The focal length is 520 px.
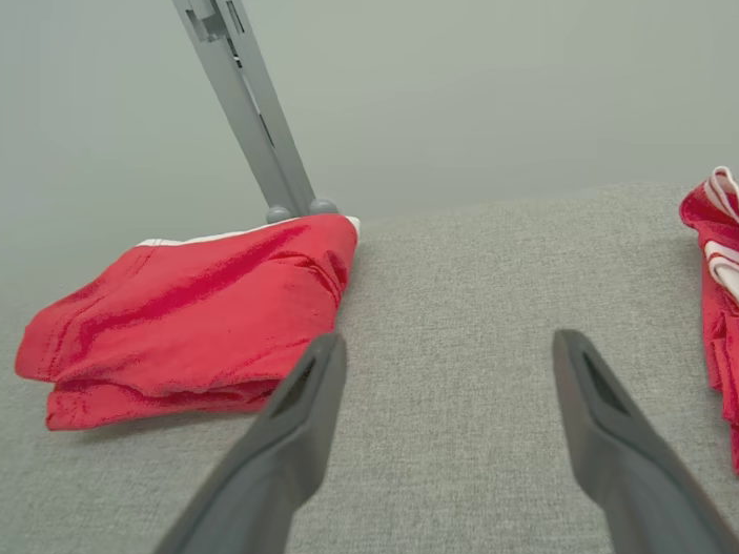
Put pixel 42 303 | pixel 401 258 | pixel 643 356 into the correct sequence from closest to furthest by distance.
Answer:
pixel 643 356 → pixel 401 258 → pixel 42 303

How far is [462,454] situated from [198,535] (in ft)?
0.543

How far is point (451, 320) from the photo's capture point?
0.281 metres

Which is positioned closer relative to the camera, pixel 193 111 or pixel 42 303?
pixel 42 303

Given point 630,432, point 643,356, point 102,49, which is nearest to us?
point 630,432

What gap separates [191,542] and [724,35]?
2.411 ft

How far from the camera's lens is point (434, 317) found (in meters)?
0.286

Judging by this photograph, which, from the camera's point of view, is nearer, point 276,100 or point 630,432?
point 630,432

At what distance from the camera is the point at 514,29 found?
603mm

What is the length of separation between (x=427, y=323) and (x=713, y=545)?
227 millimetres

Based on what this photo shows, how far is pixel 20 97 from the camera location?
0.747m

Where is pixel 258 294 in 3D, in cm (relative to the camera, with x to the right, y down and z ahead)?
(-5.7, 1.0, 28.1)

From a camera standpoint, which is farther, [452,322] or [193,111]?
[193,111]

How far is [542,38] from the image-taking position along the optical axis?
0.604 meters

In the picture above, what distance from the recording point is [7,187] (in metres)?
0.840

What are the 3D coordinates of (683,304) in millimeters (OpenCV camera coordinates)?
(160, 14, 247)

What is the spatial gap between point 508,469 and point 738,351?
0.110 metres

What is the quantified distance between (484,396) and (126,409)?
0.174 meters

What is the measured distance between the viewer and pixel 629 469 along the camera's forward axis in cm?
7.1

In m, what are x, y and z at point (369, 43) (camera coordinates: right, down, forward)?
(0.003, -0.277, 0.640)

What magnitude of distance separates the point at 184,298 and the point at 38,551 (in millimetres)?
136

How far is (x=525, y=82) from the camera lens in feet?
2.087

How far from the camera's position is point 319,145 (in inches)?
28.64
